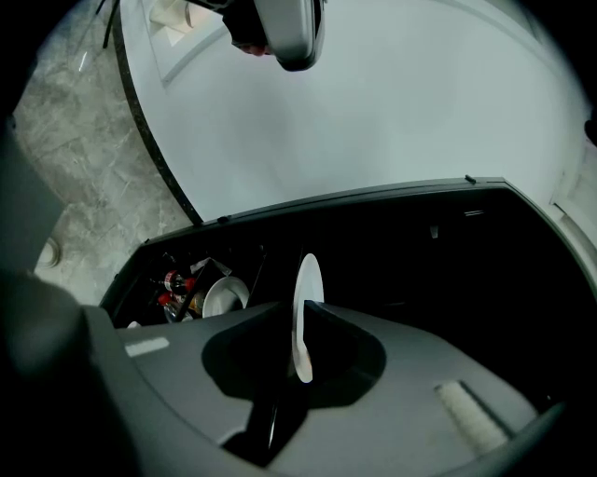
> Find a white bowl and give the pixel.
224,296
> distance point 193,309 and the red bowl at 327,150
Can't see any red bowl
